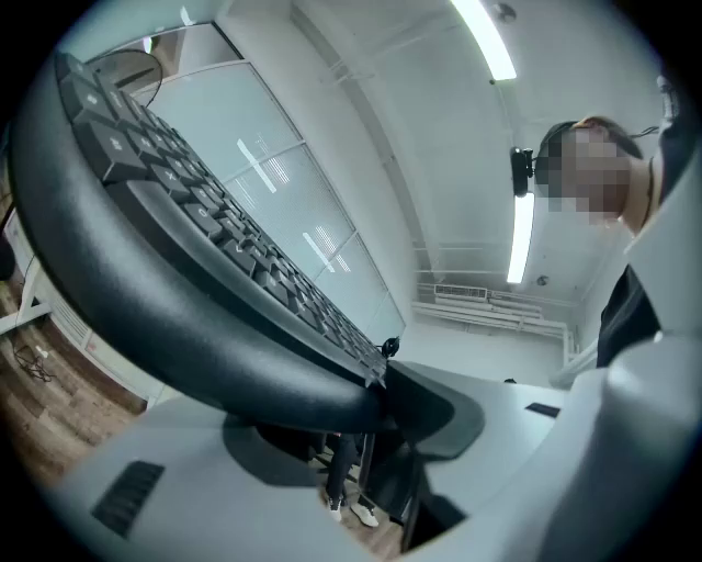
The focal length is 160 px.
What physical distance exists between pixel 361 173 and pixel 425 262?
2.194m

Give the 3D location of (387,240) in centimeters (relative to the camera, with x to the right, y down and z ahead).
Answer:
(53.6, -62.4, 238.5)

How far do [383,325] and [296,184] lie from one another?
7.262ft

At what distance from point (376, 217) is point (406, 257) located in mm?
1097

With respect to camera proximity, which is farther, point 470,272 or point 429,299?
point 429,299

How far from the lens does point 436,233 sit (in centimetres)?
255.1

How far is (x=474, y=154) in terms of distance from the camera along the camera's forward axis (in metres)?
1.420

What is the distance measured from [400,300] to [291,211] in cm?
228.8

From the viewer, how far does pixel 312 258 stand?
1.503 metres

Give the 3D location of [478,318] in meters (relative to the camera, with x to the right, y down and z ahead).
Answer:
(2.274, 0.645, 2.506)

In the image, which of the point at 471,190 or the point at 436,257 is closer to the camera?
the point at 471,190

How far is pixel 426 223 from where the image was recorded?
242.1 cm

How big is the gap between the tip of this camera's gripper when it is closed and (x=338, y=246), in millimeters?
1691

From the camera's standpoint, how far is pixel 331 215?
164.3cm

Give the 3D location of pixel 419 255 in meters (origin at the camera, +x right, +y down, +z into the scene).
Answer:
(1.371, -0.560, 3.179)

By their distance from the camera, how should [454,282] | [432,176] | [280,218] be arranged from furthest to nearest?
[454,282], [432,176], [280,218]

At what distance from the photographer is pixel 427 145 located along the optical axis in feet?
5.398

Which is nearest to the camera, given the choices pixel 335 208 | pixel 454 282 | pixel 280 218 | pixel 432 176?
pixel 280 218

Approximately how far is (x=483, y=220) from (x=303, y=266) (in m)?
2.523

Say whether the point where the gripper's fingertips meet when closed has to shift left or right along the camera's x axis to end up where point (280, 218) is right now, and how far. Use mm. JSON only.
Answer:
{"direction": "left", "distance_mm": 589}

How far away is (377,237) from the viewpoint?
2194 millimetres

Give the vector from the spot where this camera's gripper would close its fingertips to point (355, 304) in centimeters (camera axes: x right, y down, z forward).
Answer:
(4.5, 21.4, 190.8)

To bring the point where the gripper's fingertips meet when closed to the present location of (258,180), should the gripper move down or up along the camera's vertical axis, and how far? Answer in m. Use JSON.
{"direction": "up", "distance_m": 0.840}

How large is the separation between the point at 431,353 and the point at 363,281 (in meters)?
2.012

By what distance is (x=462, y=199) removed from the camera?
1933 mm

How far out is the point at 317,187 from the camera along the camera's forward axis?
147.7 centimetres

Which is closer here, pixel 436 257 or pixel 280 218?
pixel 280 218
